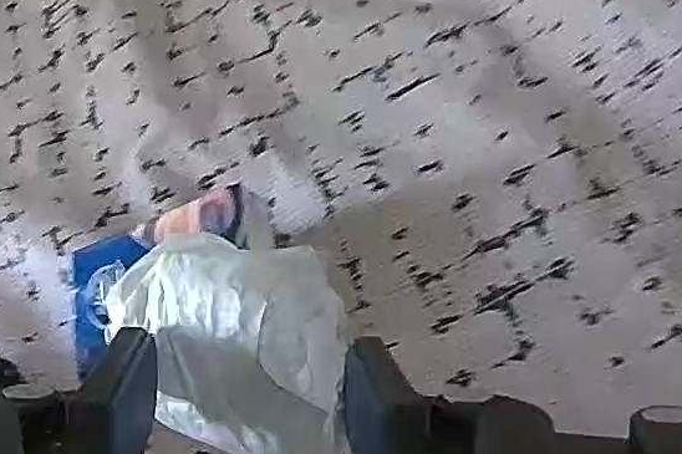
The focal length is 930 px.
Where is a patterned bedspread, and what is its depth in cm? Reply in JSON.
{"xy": [650, 47], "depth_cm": 31.5}
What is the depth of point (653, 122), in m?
0.299
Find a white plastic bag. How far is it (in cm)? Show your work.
Pixel: (249, 328)
Edge pixels: (213, 448), (234, 247)
Apparent size = √((234 - 213)² + (448 - 247)²) = 202 px
Physical size ≈ 3.2 cm
Depth = focal length · physical size / apparent size = 930 · 3.2 / 202 = 14.7 cm
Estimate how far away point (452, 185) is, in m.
0.316
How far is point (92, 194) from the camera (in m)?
0.388
